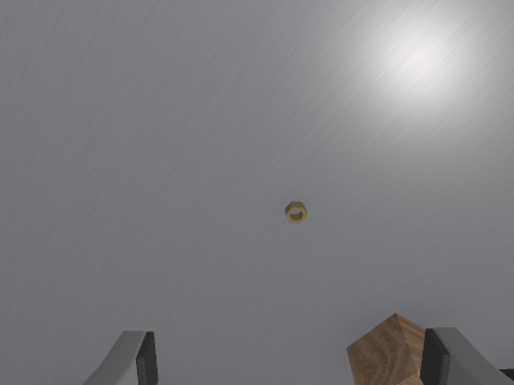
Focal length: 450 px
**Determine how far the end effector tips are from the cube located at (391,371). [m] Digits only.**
0.14

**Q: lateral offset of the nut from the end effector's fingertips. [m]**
right by 0.01

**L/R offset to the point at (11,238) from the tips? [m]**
left by 0.13

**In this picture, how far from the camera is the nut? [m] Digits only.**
0.23

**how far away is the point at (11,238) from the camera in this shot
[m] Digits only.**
0.23

